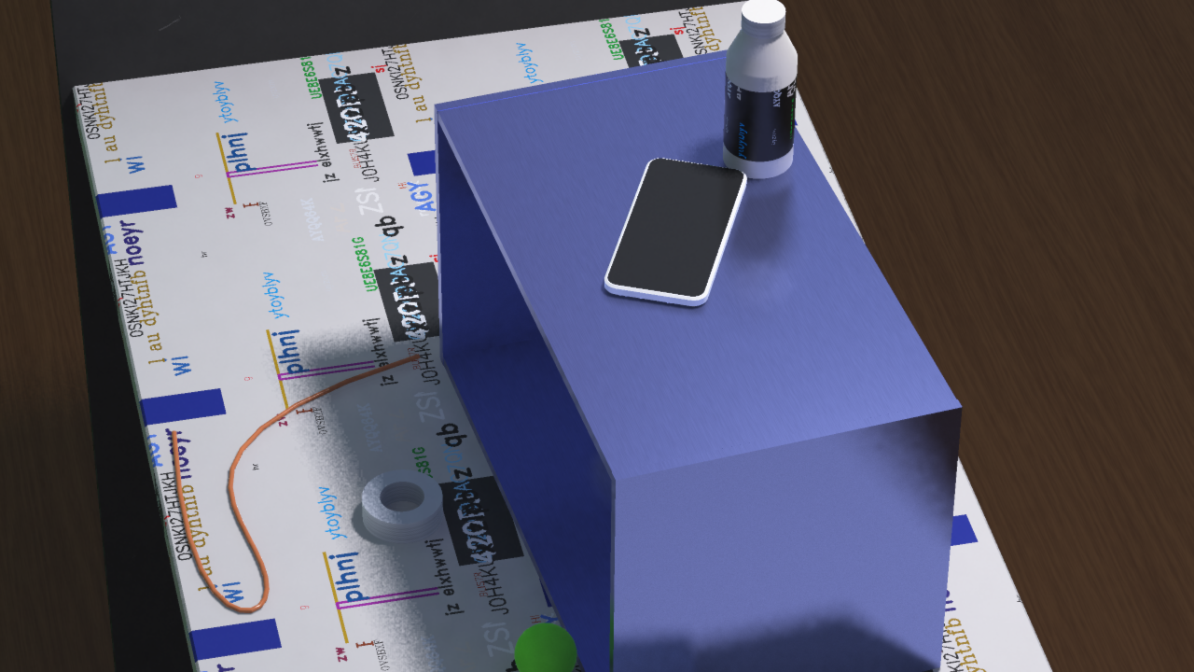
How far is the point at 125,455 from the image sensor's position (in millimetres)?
3605

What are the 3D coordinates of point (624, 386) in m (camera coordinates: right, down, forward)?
(0.018, 0.033, 2.697)

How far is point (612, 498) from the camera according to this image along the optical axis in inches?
104.13

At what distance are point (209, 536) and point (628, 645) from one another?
0.368 meters

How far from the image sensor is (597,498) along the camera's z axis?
9.691 ft

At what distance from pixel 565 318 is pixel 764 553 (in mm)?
206

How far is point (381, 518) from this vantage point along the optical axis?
292.1 centimetres

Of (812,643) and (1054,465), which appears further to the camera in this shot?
(1054,465)

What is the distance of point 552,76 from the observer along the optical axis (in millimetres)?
3357

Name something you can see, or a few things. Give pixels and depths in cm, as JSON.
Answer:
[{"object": "ball", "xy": [546, 650], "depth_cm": 279.3}]

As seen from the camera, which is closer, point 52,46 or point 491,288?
point 491,288

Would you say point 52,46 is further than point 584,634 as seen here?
Yes

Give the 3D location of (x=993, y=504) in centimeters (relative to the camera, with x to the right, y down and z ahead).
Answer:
(39.0, 16.6, 404.5)

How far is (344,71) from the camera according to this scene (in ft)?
11.024

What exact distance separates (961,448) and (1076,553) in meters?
0.184

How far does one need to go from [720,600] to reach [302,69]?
814 mm

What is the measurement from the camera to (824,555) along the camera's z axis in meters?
2.730

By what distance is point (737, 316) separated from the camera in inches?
108.38
